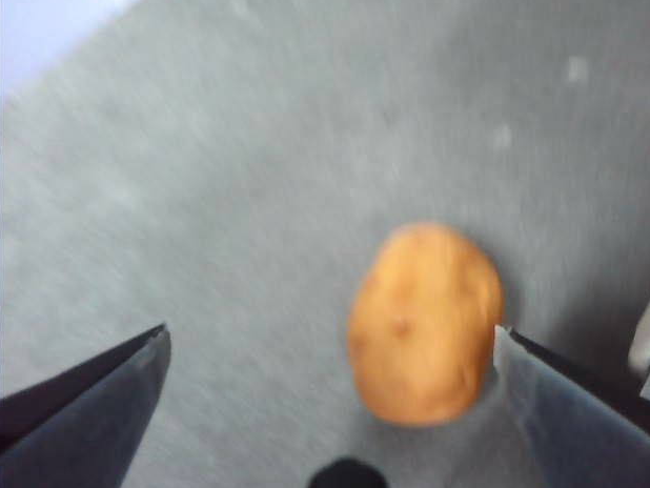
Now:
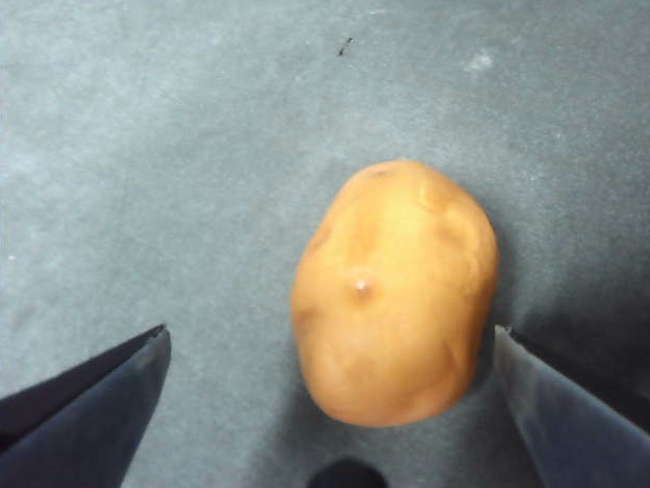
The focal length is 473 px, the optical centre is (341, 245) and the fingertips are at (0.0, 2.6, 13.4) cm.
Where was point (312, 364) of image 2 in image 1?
[363, 379]
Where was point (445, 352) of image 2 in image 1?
[459, 374]
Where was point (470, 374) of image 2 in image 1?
[477, 391]
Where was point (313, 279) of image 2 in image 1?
[366, 316]
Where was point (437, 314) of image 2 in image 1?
[454, 346]
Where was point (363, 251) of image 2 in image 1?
[403, 298]
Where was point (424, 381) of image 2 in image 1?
[443, 394]
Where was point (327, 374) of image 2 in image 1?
[374, 387]
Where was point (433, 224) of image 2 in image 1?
[455, 280]
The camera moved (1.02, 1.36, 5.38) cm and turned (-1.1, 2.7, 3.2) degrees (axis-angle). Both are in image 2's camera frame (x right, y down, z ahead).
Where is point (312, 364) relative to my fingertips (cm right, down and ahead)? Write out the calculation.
Same point in image 1: (363, 379)
Lens distortion: small
Without the rotation = (363, 379) rotated by (1.1, -2.7, -3.2) degrees = (348, 368)
Parallax in x = 348 - 312 = 36 px
Pixels from centre = 348 - 341 = 7 px
Depth = (focal length * move right - pixels from centre * move ahead) / parallax = (473 * 1.02 - 7 * 5.38) / 36 = (482.46 - 37.66) / 36 = 444.8 / 36 = 12.4 cm
Right of the camera = (x - centre x) * depth / focal length = (312 - 341) * 12.4 / 473 = -0.8 cm
Down from the camera = (y - centre y) * depth / focal length = (364 - 245) * 12.4 / 473 = 3.1 cm
From the fingertips = (right, down, depth) - fingertips = (-0.8, 3.1, 12.4) - (0.0, 2.6, 13.4) = (-0.8, 0.5, -1.0) cm
Between the fingers? yes
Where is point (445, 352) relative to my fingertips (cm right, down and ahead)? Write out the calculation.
Same point in image 1: (459, 374)
Lens distortion: small
Without the rotation = (459, 374) rotated by (1.1, -2.7, -3.2) degrees = (442, 357)
Parallax in y = 357 - 352 = 5 px, too small to triangulate
Estimated depth ≈ 12.4 cm
Right of the camera = (x - centre x) * depth / focal length = (445 - 341) * 12.4 / 473 = 2.7 cm
Down from the camera = (y - centre y) * depth / focal length = (352 - 245) * 12.4 / 473 = 2.8 cm
From the fingertips = (right, down, depth) - fingertips = (2.7, 2.8, 12.4) - (0.0, 2.6, 13.4) = (2.7, 0.2, -1.0) cm
Between the fingers? maybe
